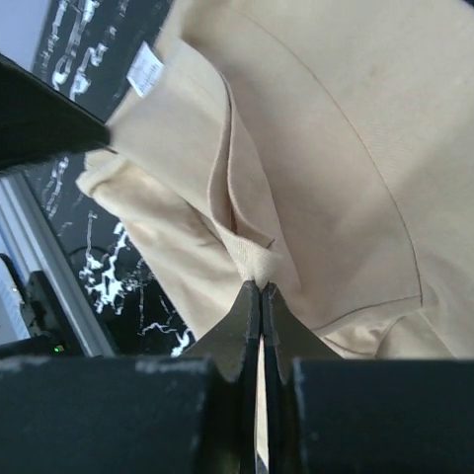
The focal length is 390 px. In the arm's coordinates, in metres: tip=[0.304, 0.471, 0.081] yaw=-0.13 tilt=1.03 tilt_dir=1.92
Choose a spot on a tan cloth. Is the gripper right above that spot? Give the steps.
Tan cloth: pixel (370, 155)
Going straight down, the gripper lands at: (327, 280)
Offset right in the picture ≈ 0.019 m
Offset up in the picture ≈ 0.060 m
Picture right, in the arm's axes = (cos(yaw), sin(yaw)) = (cos(-0.13), sin(-0.13)) = (0.992, -0.130)
Picture up, in the arm's axes = (-sin(yaw), cos(yaw)) = (0.130, 0.992)
Move = offset right · picture right + offset up · picture up = 0.019 · (0.992, -0.130) + 0.060 · (0.130, 0.992) = (0.027, 0.057) m
Target = tip + move = (0.304, 0.471) + (0.027, 0.057) = (0.331, 0.528) m
Distance to move = √(0.027² + 0.057²) = 0.063 m
Lined up (within 0.02 m)? 0.063 ≥ 0.02, so no
